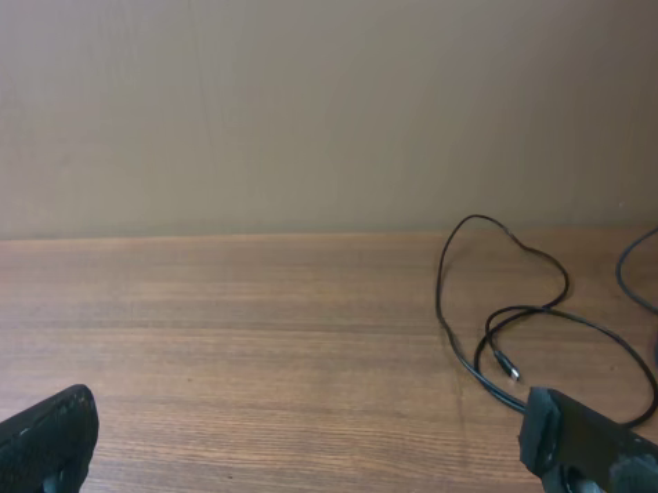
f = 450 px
Question: So which is further, the spot at (86, 424) or the spot at (625, 304)?
Answer: The spot at (625, 304).

Question: Report the depth value at the spot at (4, 200). (in mm)
Answer: 675 mm.

Question: Is the spot at (310, 165) farther from the camera than the spot at (322, 341), or is it the other way around?
Answer: The spot at (310, 165).

Question: Calculate the distance from the spot at (322, 341) to the spot at (625, 304). (in mm)
Answer: 292 mm.

Question: From the spot at (310, 165), how far is the spot at (86, 424)? (in mm)
Answer: 540 mm.

Question: What is the distance between the camera and the spot at (273, 123)? (in mm)
Answer: 586 mm.

